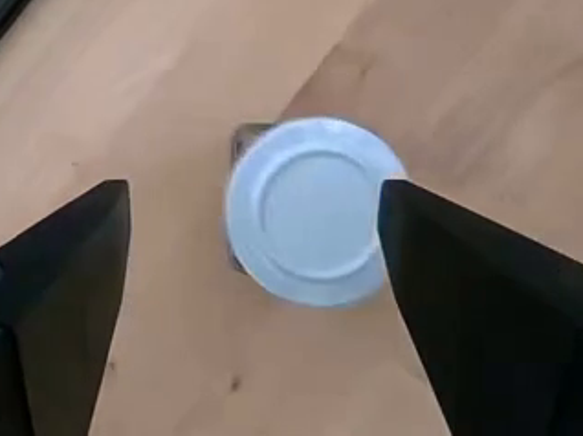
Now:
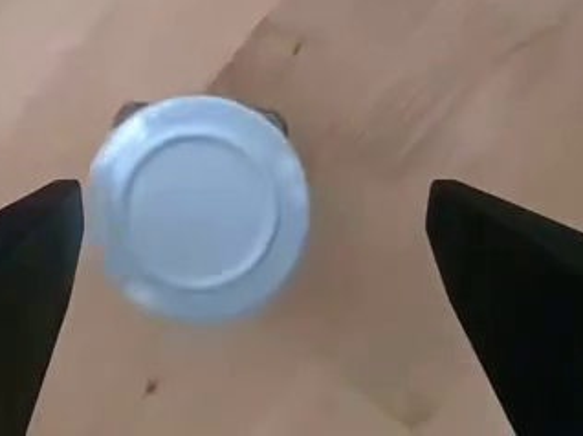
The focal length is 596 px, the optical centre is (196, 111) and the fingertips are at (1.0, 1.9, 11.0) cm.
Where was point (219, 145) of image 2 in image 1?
[338, 159]
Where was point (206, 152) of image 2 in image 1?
[327, 165]
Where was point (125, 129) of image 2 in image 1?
[257, 147]
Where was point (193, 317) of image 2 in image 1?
[316, 303]
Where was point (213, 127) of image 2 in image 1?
[333, 144]
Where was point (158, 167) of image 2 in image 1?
[288, 178]
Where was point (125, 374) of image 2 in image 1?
[211, 370]
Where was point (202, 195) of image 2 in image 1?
[325, 200]
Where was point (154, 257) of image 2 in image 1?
[286, 252]
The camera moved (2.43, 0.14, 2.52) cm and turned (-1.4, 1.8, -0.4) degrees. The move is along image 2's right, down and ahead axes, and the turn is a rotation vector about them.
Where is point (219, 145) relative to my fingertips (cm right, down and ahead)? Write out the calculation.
Match in image 1: (338, 159)
Lens distortion: small
Without the rotation = (338, 159) rotated by (1.4, -1.8, 0.4) degrees = (318, 145)
Shift in x = 318 - 219 = 99 px
Pixels from centre = 318 - 196 = 122 px
Depth = (focal length * move right - pixels from centre * move ahead) / shift = (596 * 2.43 - 122 * 2.52) / 99 = (1448.28 - 307.44) / 99 = 1140.84 / 99 = 11.5 cm
Right of the camera = (x - centre x) * depth / focal length = (219 - 196) * 11.5 / 596 = 0.4 cm
Down from the camera = (y - centre y) * depth / focal length = (145 - 111) * 11.5 / 596 = 0.7 cm
Offset = (right, down, depth) - fingertips = (0.4, 0.7, 11.5) - (1.0, 1.9, 11.0) = (-0.6, -1.2, 0.5) cm
Between the fingers? maybe
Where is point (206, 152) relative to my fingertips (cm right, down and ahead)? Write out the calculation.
Match in image 1: (327, 165)
Lens distortion: small
Without the rotation = (327, 165) rotated by (1.4, -1.8, 0.4) degrees = (307, 151)
Shift in x = 307 - 206 = 101 px
Pixels from centre = 307 - 196 = 111 px
Depth = (focal length * move right - pixels from centre * move ahead) / shift = (596 * 2.43 - 111 * 2.52) / 101 = (1448.28 - 279.72) / 101 = 1168.56 / 101 = 11.6 cm
Right of the camera = (x - centre x) * depth / focal length = (206 - 196) * 11.6 / 596 = 0.2 cm
Down from the camera = (y - centre y) * depth / focal length = (152 - 111) * 11.6 / 596 = 0.8 cm
Offset = (right, down, depth) - fingertips = (0.2, 0.8, 11.6) - (1.0, 1.9, 11.0) = (-0.8, -1.1, 0.6) cm
Between the fingers? maybe
